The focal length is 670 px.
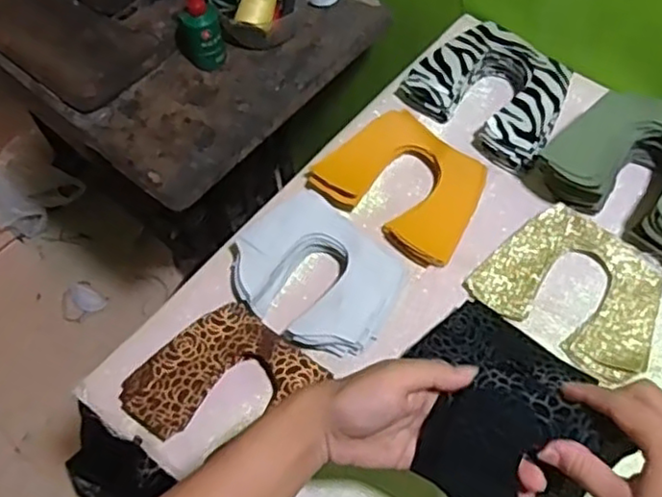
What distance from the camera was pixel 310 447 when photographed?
16.57 inches

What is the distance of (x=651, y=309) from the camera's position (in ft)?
2.044

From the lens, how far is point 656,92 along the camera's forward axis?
2.339 feet

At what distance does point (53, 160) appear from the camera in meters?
1.559

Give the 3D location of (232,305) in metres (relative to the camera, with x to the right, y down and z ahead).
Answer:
(-0.091, 0.051, 0.633)

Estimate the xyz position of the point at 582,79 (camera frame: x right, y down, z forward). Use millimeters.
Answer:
(295, -199, 771)

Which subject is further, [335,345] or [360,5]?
[360,5]

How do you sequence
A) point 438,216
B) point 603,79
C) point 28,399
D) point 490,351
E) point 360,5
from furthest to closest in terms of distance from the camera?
point 28,399 > point 360,5 > point 603,79 > point 438,216 > point 490,351

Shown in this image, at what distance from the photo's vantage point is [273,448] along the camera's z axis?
1.363 ft

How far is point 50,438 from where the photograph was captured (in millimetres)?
1416

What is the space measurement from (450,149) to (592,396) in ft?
1.168

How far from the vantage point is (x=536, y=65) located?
724 mm

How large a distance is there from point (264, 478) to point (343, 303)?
0.741ft

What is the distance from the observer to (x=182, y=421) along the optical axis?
1.941 ft

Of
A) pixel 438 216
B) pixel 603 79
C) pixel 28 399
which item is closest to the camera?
pixel 438 216

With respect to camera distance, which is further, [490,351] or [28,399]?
[28,399]

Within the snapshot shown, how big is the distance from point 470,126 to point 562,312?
9.31 inches

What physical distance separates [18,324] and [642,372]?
51.85 inches

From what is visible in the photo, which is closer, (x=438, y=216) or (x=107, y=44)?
(x=438, y=216)

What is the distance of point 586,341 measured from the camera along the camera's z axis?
2.030ft

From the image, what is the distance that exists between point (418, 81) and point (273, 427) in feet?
1.444

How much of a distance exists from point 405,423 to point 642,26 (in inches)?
19.79

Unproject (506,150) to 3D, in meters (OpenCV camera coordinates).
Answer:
(0.183, -0.103, 0.691)
